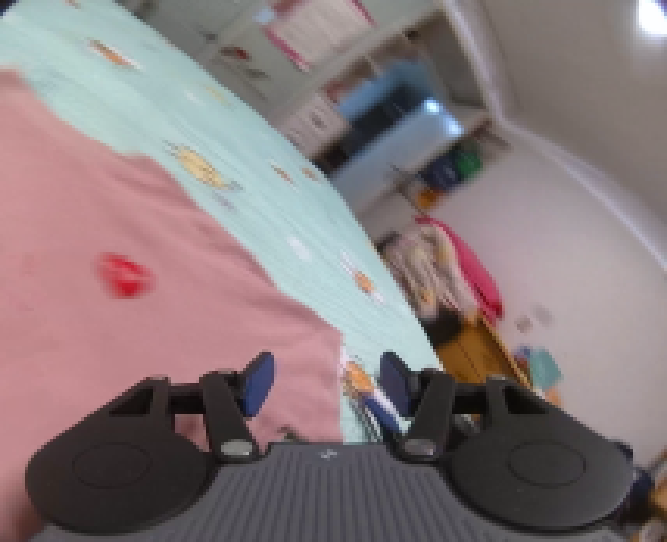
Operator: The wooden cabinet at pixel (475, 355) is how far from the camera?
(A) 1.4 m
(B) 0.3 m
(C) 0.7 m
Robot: A
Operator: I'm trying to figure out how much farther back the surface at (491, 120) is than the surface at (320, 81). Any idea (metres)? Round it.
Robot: 0.5 m
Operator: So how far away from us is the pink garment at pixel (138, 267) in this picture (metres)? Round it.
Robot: 0.2 m
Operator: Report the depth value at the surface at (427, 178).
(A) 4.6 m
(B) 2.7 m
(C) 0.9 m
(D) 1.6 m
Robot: B
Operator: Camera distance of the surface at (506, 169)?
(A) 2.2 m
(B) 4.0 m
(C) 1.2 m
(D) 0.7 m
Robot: A
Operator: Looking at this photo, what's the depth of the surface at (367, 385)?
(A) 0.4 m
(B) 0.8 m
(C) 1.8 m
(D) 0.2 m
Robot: A
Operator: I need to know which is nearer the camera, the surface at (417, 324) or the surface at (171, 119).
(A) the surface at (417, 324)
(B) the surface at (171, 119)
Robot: B
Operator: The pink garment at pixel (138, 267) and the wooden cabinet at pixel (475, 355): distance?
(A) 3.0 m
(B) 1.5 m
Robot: B
